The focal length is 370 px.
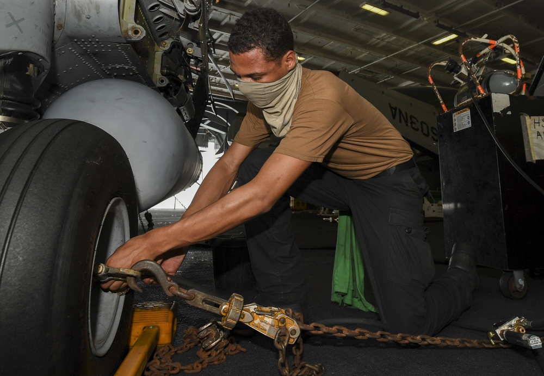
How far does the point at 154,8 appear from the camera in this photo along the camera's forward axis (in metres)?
1.78

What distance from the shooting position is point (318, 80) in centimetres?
126

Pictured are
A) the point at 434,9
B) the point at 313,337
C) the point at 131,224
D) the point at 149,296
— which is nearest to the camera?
the point at 131,224

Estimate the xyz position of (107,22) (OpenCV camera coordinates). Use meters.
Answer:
(-0.61, -0.62, 1.36)

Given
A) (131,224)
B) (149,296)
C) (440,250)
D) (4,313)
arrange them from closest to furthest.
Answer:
(4,313), (131,224), (149,296), (440,250)

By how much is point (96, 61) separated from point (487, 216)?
2.09 metres

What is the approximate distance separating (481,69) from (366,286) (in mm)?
1670

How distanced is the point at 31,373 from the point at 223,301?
1.37 ft

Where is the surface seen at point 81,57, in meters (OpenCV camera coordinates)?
(-0.78, -0.53, 1.50)

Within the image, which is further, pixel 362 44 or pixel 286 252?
pixel 362 44

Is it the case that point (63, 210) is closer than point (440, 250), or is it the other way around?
point (63, 210)

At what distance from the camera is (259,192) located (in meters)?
1.06

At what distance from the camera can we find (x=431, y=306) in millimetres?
1433

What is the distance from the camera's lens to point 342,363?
118cm

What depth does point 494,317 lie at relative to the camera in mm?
1665

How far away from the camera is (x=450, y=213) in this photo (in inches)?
89.5

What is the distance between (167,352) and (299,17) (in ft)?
29.7

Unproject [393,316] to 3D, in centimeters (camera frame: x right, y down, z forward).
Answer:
(46, 48, 138)

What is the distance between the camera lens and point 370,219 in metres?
1.47

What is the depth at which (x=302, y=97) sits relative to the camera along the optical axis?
124 centimetres

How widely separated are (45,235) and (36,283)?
87 millimetres

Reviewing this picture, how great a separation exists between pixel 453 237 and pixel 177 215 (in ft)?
25.5

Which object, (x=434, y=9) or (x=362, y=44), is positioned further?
(x=362, y=44)
